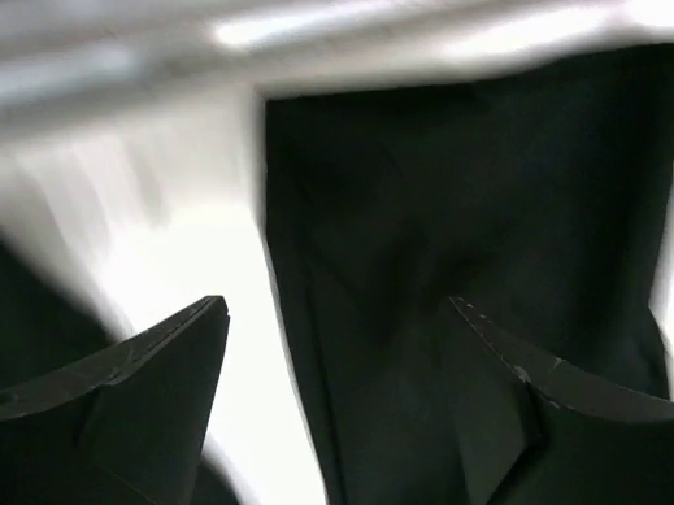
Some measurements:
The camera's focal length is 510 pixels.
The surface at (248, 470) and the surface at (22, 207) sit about 5.9 in from each other.
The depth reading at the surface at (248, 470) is 9.4 in.
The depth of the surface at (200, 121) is 7.3 in.
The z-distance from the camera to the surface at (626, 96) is 9.9 in.
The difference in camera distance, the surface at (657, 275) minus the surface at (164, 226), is 4.7 in.
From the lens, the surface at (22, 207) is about 6.8 in away.
